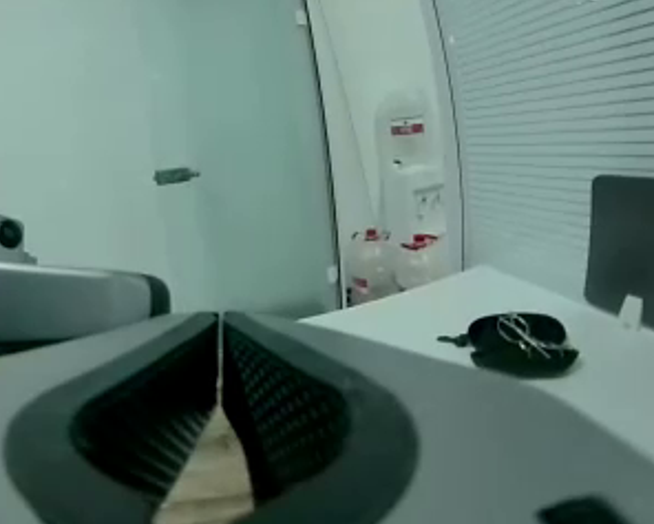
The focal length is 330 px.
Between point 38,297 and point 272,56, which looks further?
point 272,56

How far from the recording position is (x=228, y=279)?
63.79 inches

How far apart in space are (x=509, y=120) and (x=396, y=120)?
3.984ft

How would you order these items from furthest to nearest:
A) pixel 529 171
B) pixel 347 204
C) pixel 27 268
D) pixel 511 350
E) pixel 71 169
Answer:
pixel 347 204
pixel 71 169
pixel 529 171
pixel 511 350
pixel 27 268

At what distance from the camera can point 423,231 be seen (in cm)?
184.3

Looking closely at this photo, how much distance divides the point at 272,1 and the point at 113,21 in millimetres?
820

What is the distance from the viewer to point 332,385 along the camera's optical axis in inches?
3.00

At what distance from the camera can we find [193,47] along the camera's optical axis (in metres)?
1.230

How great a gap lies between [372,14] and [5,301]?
2.187 metres

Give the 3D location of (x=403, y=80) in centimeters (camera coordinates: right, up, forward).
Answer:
(51.2, 104.5, 184.9)

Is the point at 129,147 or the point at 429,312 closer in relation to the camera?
the point at 429,312

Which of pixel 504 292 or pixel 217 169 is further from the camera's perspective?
pixel 217 169

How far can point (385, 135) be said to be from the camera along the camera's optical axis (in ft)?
6.084

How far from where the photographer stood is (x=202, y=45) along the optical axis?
1241mm

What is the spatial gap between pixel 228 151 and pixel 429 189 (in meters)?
1.074

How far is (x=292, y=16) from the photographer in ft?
4.400

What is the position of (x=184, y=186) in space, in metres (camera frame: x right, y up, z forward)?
(-0.653, 0.329, 1.418)

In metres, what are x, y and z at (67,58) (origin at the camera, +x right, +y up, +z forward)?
(-1.199, 0.908, 1.030)

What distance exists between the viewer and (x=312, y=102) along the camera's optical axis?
1.502m

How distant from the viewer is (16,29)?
0.872m

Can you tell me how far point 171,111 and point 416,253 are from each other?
1.381 meters

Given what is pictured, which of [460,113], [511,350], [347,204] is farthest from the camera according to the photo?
[347,204]

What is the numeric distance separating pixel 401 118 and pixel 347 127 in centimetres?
30.2
